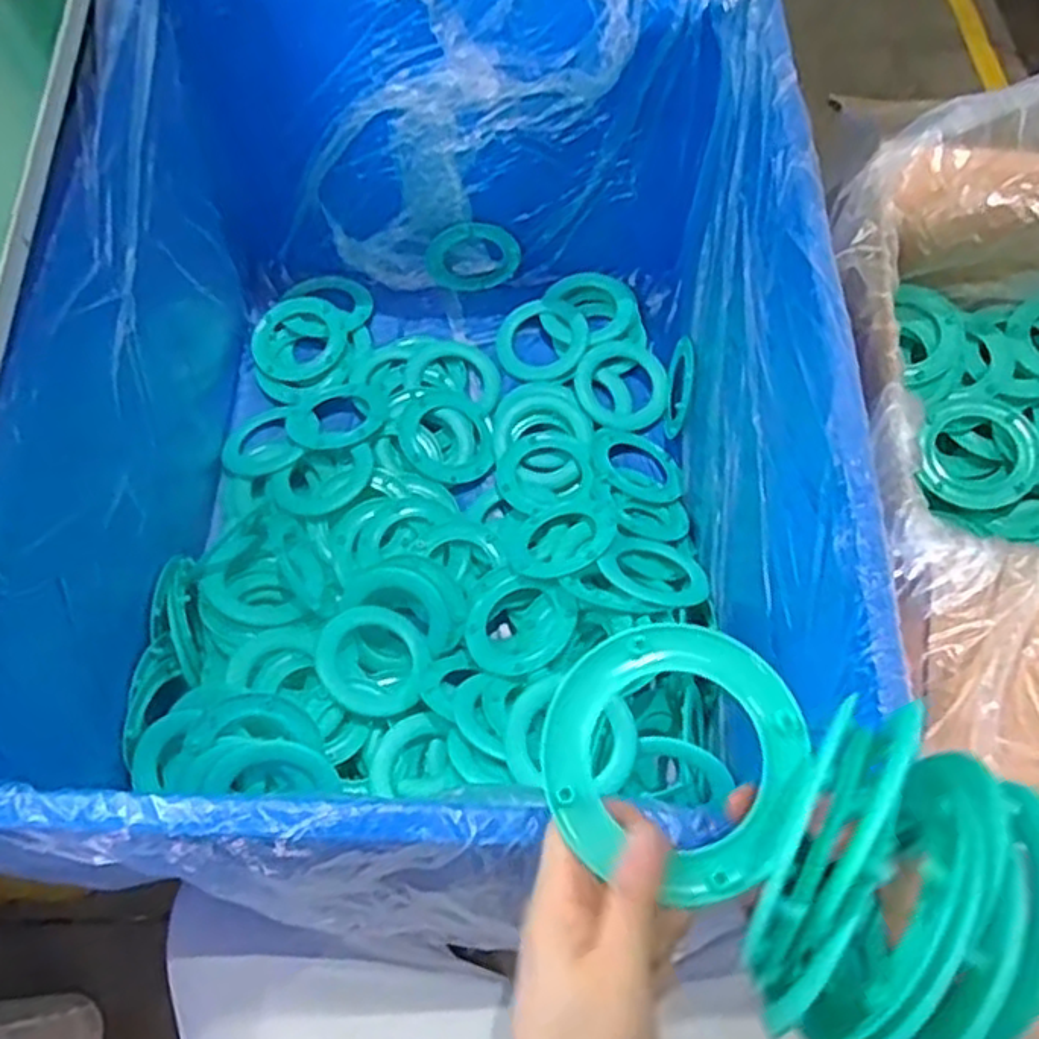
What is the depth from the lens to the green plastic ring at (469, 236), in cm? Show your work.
Edge pixels: (424, 257), (522, 257)
Physical span across the view ~ 11.3 cm
Span in the image = 522 - 424 = 98 px
Focal length ~ 880 px
Distance = focal length * physical span / span in the image = 880 * 11.3 / 98 = 101.5 cm
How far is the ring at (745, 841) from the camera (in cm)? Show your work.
Edge pixels: (674, 623), (674, 907)
Physical span across the view ~ 11.4 cm
Span in the image = 907 - 623 = 284 px
Distance = focal length * physical span / span in the image = 880 * 11.4 / 284 = 35.3 cm
